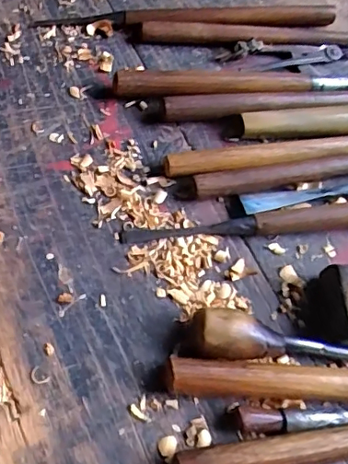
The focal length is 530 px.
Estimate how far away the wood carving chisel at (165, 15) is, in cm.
42.6
